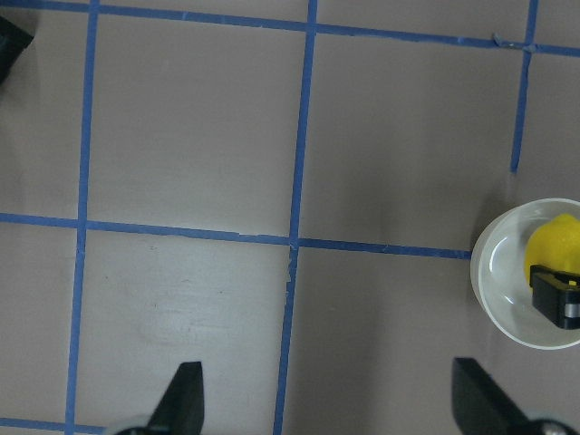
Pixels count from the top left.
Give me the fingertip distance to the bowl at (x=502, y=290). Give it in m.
Around 0.391 m.

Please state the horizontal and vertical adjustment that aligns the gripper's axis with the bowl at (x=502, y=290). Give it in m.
Right by 0.224 m, down by 0.059 m.

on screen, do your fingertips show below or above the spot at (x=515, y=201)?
Below.

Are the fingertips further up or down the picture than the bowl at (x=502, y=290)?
Down.

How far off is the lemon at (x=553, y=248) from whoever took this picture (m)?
Around 0.388 m.

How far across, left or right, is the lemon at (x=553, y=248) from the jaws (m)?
Right by 0.227 m.

